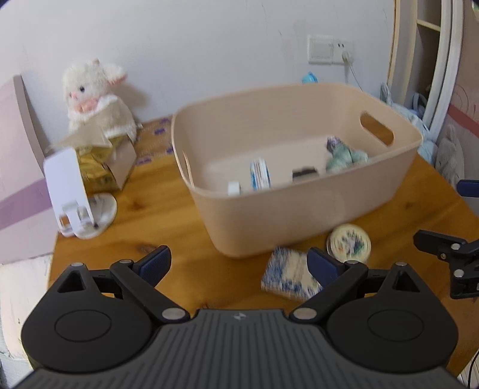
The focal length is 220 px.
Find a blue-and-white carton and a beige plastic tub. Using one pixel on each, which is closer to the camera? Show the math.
Blue-and-white carton: at (260, 174), depth ≈ 28.5 cm
Beige plastic tub: at (298, 210), depth ≈ 19.5 cm
Depths: 19.5 < 28.5
Answer: beige plastic tub
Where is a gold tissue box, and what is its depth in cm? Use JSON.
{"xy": [102, 167], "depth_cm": 32.2}
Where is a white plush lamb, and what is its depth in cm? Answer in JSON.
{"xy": [96, 98], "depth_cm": 36.0}
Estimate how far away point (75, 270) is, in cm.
7.6
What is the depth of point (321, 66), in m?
0.572
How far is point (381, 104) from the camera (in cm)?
27.3
